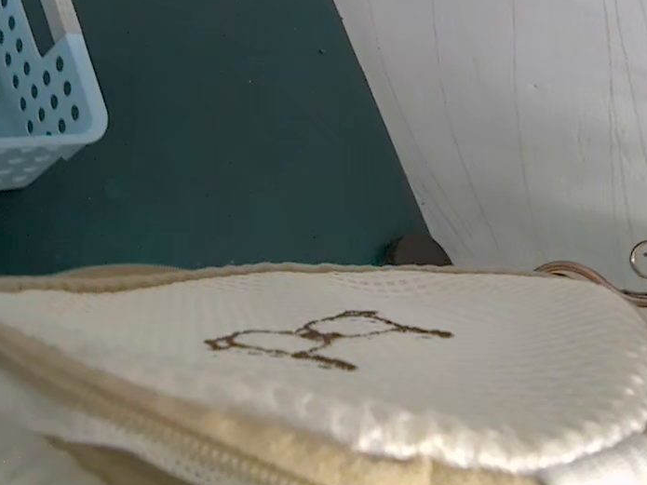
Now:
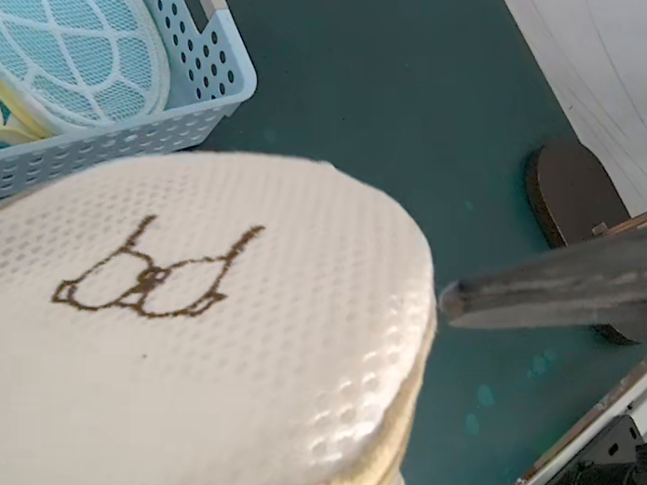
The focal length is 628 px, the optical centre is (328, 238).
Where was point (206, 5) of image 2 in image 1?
[54, 24]
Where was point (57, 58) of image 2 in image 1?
out of view
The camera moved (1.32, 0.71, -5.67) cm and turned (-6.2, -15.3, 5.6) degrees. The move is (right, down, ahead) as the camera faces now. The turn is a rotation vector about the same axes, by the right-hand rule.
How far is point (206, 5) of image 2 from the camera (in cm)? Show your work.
Same point in image 1: (54, 24)
Lens distortion: small, but non-square pixels can throw off triangulation
Depth by eye ~ 43.9 cm
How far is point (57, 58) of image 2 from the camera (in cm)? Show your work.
Same point in image 1: out of view, so can't triangulate
Depth by eye ~ 41.6 cm
